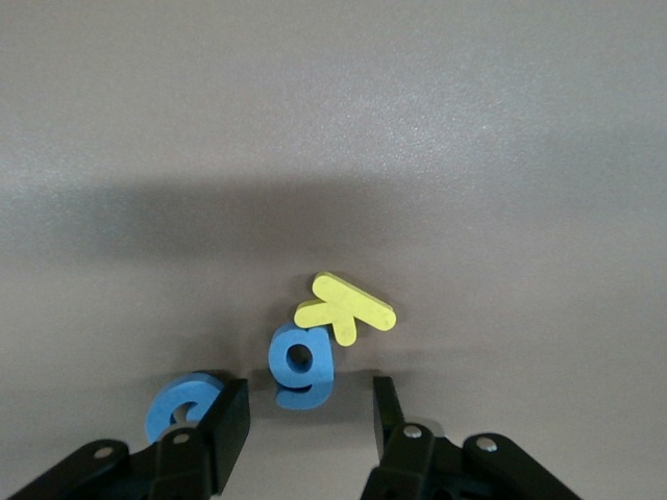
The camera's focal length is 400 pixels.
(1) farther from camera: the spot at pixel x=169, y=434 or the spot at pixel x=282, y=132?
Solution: The spot at pixel x=282, y=132.
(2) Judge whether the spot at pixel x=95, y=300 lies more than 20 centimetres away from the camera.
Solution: No.
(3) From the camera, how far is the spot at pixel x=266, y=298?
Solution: Approx. 15.0 centimetres.
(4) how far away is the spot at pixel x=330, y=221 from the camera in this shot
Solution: Approx. 14.5 centimetres.
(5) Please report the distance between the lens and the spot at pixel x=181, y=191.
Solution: Approx. 14.2 centimetres.
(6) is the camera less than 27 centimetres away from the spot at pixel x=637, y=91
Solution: Yes.
